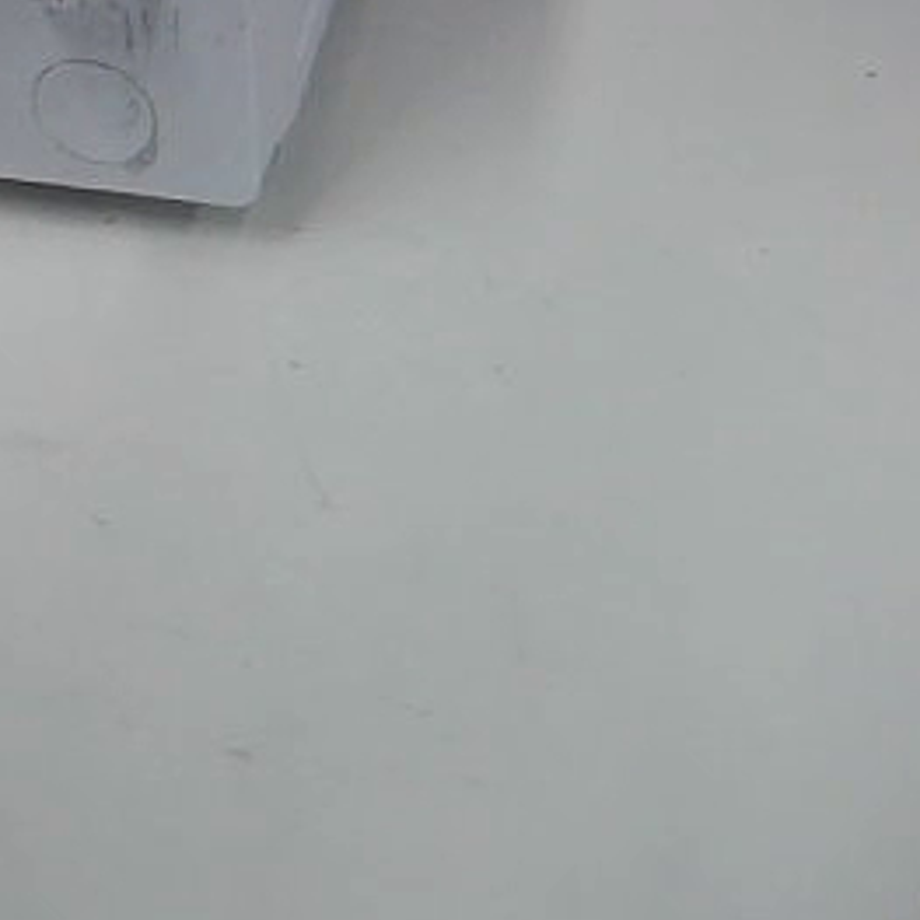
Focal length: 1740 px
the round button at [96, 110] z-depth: 50 cm
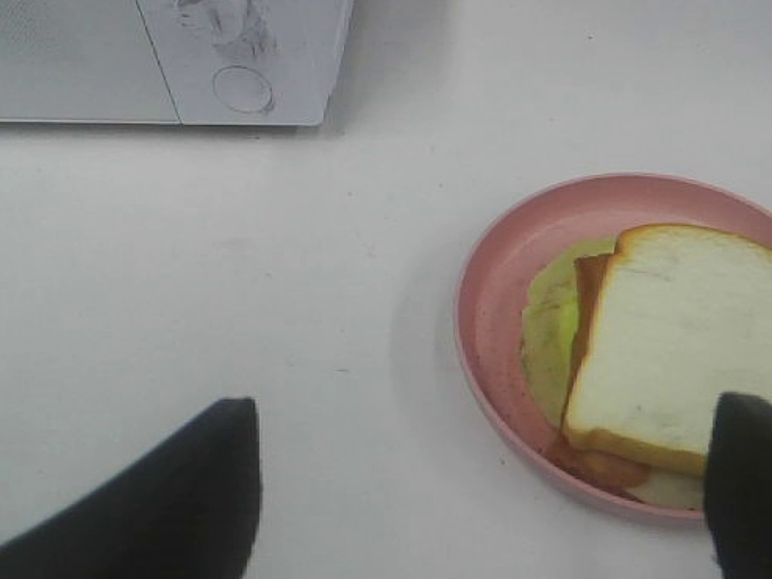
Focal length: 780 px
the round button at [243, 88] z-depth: 49 cm
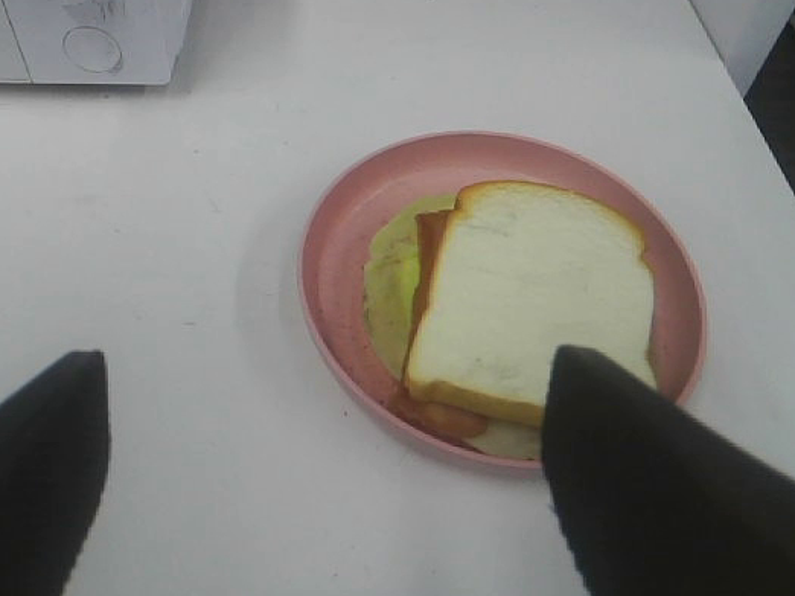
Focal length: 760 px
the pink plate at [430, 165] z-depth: 47 cm
